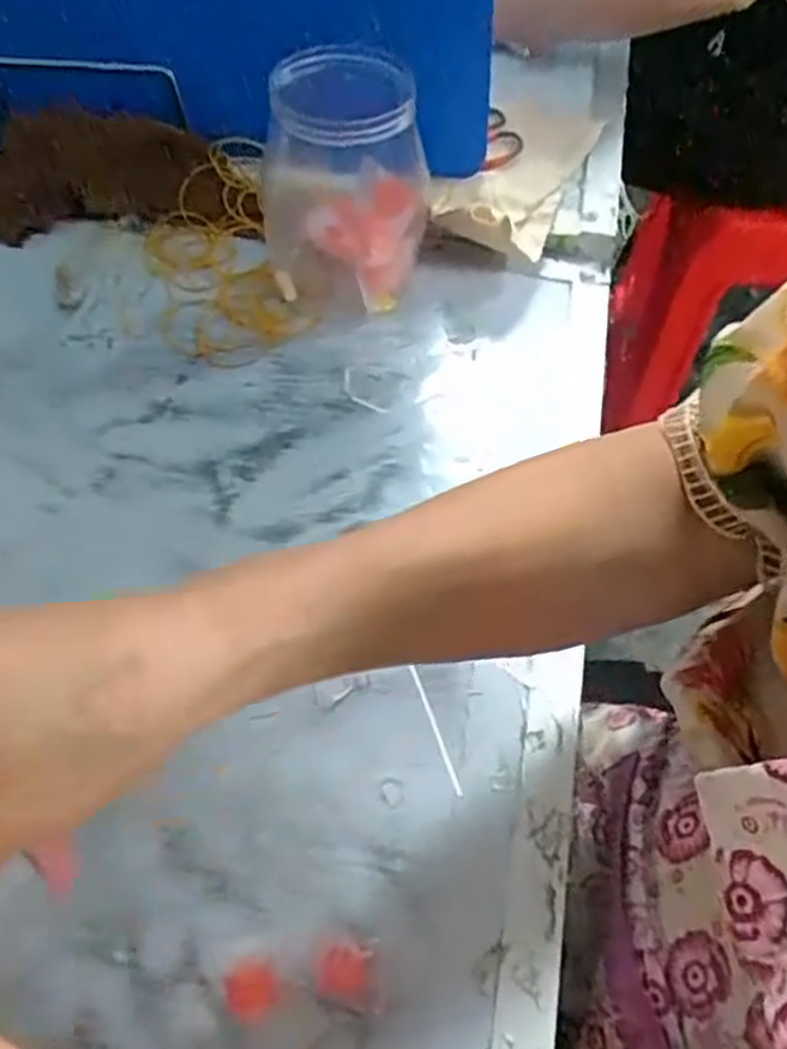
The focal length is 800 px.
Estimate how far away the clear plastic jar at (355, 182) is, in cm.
50.1
